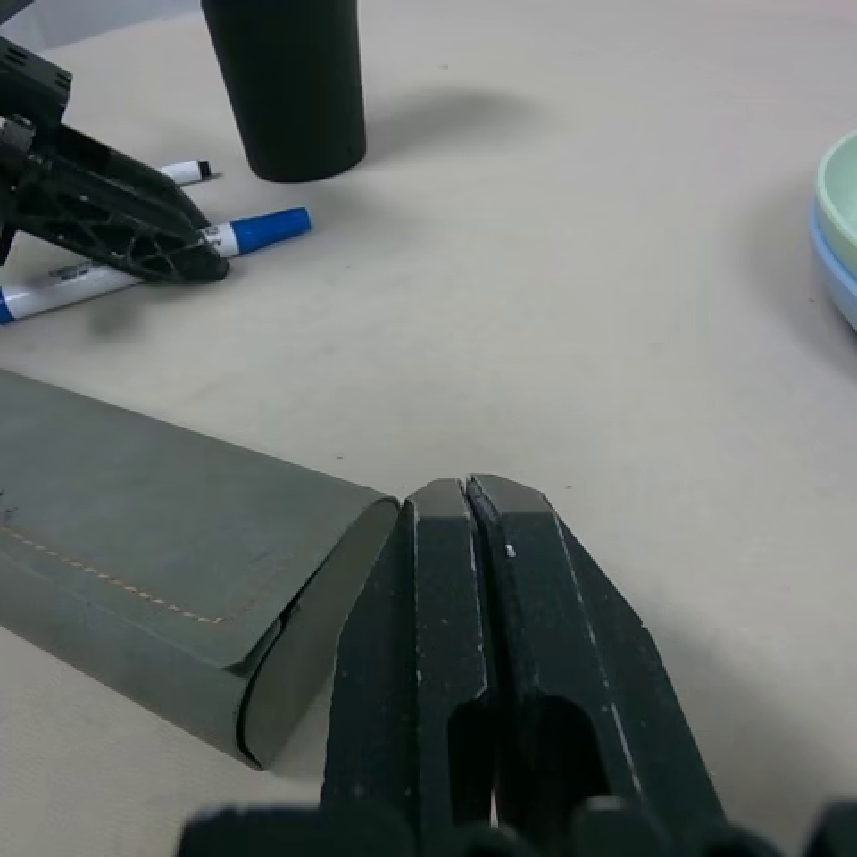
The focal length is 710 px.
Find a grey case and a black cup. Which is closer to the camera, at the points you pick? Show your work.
Grey case: at (190, 566), depth: about 11.7 cm
Black cup: at (286, 52), depth: about 26.7 cm
Comparison: 11.7 < 26.7
Answer: grey case
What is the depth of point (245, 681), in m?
0.101
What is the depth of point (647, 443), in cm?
16.6
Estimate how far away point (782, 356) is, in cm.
18.3
